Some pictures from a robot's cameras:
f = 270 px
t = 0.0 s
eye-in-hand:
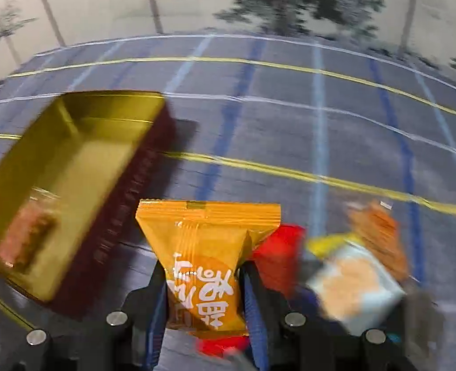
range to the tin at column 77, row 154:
296mm.
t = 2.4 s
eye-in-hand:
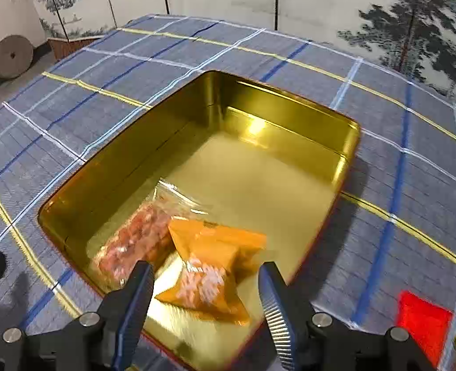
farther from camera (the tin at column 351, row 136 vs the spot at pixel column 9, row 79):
The spot at pixel column 9, row 79.
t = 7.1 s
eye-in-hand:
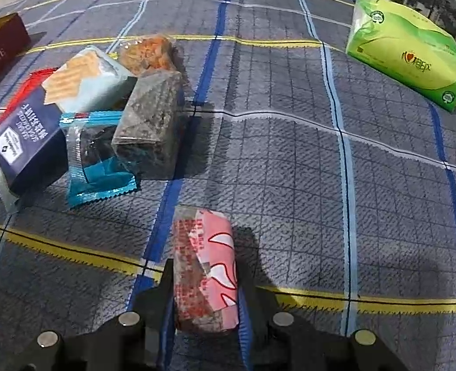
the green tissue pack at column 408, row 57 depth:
192mm.
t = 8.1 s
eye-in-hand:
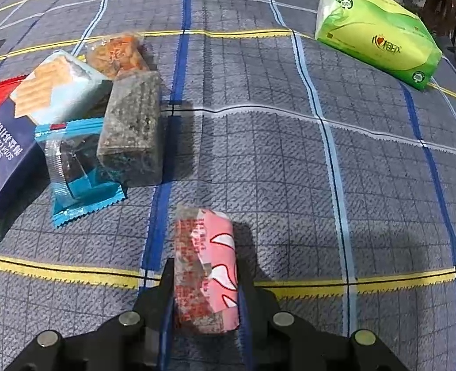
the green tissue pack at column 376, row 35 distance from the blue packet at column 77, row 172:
269mm.
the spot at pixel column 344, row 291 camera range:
126mm.
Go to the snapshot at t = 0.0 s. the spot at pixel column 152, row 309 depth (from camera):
79mm.
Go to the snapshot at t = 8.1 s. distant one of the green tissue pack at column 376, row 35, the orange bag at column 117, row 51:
The green tissue pack.
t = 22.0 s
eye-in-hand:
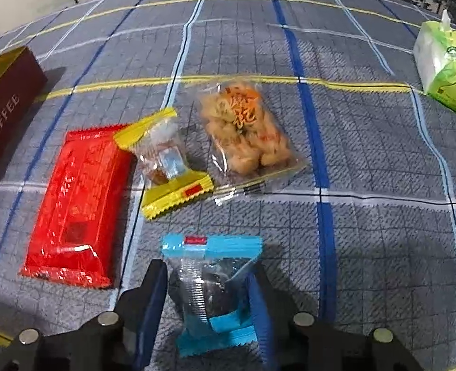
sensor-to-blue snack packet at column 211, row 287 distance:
100mm.
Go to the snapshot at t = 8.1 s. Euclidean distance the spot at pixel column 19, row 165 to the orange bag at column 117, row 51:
109mm.
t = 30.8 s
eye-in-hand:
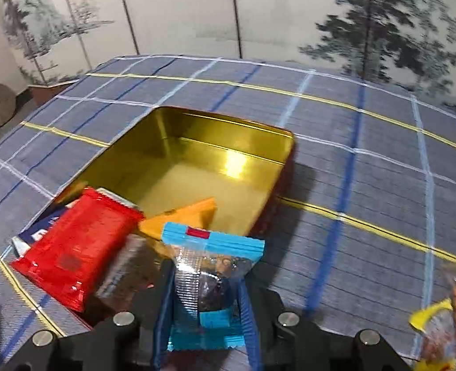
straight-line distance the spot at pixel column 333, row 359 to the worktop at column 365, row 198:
222mm.
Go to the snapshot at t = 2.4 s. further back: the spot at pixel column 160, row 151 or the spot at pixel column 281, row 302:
The spot at pixel column 160, row 151.
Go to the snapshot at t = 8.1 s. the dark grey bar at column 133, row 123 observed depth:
122mm.
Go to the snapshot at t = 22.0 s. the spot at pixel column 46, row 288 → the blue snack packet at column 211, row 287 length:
103mm.
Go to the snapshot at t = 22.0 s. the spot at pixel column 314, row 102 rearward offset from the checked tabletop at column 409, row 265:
67mm.
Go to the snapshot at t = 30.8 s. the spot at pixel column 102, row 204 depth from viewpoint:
214mm.
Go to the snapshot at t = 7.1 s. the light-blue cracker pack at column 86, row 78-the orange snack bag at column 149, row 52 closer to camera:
The light-blue cracker pack.
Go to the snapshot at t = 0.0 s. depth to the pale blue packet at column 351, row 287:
154mm.
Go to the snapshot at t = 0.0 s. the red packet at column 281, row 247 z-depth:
201mm.
